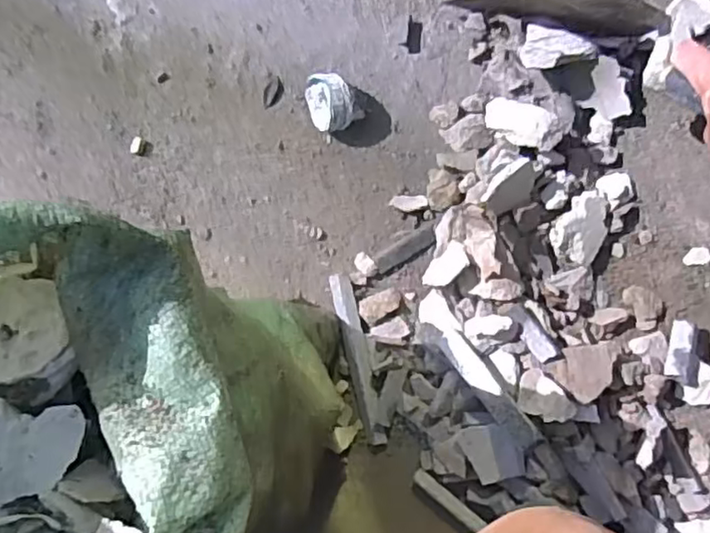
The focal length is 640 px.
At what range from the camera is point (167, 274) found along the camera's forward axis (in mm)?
282

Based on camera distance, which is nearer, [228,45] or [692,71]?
[692,71]

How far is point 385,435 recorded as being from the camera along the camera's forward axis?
1.935 ft

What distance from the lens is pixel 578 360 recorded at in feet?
1.74

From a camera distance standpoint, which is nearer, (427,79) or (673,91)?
(673,91)

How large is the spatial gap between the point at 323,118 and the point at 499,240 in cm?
20.3

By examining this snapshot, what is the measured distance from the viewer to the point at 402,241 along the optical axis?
0.59m

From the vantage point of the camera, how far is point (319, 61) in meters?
0.63

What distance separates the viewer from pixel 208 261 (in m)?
0.63

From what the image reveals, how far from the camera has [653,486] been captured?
532 millimetres

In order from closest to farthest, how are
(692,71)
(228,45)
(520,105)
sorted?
(692,71)
(520,105)
(228,45)

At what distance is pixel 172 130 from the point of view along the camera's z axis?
0.65 metres

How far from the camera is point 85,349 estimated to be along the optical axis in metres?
0.32

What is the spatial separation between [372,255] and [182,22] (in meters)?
0.31

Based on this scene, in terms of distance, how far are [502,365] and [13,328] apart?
0.37 m

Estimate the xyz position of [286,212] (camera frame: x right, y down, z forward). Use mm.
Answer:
(-66, -52, 623)

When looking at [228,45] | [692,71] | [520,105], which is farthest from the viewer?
[228,45]

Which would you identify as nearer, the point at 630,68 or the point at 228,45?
the point at 630,68

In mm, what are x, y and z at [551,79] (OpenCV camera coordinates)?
(175, -166, 567)

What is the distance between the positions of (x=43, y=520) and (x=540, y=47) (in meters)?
0.50

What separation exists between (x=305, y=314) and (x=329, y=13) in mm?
295

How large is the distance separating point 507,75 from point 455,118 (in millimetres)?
58

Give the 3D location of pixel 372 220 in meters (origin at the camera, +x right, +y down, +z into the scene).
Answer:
(0.017, -0.044, 0.610)
